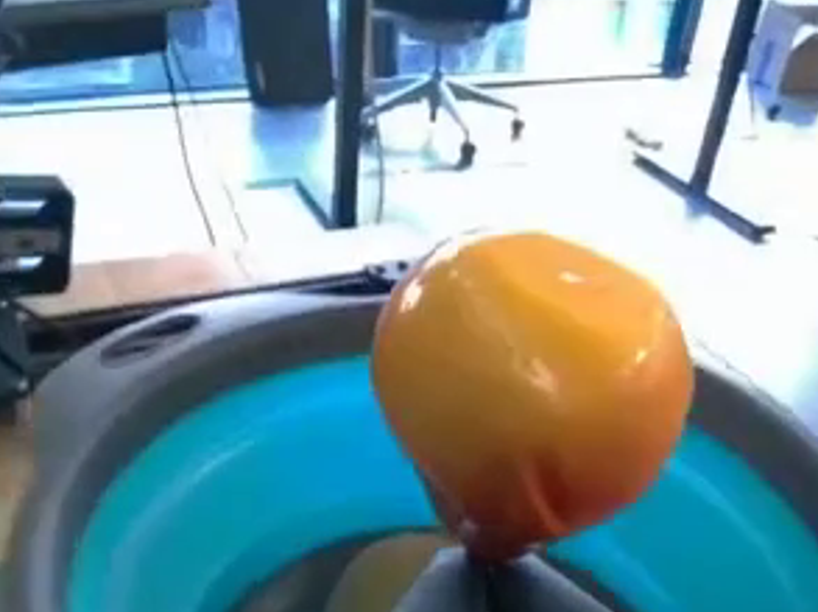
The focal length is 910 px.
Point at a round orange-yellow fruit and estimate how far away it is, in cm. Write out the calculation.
Position in the image: (531, 350)
Edge pixels: (458, 241), (613, 513)
Span in pixels = sqrt((613 - 458)^2 + (513 - 241)^2) = 313 px
True span: about 3.1 cm
Depth = focal length * true span / span in pixels = 910 * 3.1 / 313 = 9.0 cm
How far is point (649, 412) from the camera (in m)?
0.087
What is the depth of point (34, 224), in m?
0.402
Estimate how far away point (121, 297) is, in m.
0.682
